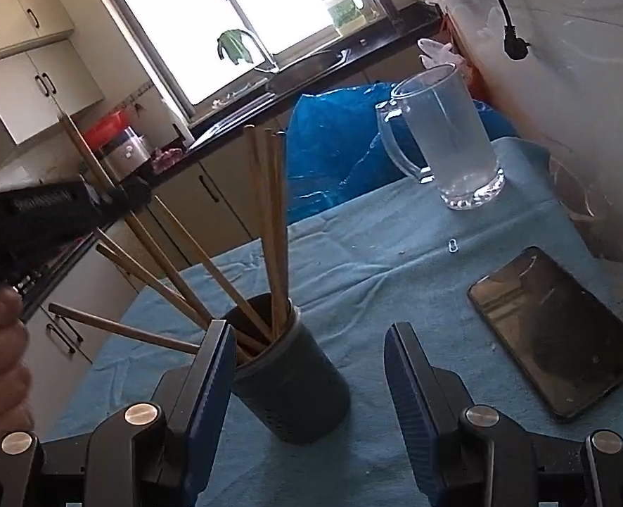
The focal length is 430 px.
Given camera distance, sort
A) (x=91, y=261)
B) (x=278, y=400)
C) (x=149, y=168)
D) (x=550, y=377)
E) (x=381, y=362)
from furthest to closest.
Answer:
(x=149, y=168), (x=91, y=261), (x=381, y=362), (x=278, y=400), (x=550, y=377)

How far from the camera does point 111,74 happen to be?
203.0cm

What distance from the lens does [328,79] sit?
1429mm

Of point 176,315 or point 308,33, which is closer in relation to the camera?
point 176,315

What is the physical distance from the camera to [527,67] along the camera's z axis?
2.047 feet

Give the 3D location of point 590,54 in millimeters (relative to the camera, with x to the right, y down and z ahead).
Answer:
(304, -207, 358)

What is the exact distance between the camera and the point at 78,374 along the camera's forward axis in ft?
3.990

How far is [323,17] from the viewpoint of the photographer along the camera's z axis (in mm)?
1862

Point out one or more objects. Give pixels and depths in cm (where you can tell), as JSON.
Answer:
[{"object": "glass mug", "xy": [446, 148]}, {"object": "black phone", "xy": [559, 332], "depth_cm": 26.6}]

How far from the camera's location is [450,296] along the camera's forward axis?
374mm

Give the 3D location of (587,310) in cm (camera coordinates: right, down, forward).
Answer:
(19.6, 4.4, 26.1)

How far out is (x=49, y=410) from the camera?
3.501ft

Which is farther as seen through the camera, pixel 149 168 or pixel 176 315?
pixel 149 168

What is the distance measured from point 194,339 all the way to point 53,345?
0.923 meters

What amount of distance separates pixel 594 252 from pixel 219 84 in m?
1.998

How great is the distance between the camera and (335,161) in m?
0.881

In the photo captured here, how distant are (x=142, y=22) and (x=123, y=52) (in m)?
0.202

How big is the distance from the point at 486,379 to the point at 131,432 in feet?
0.887
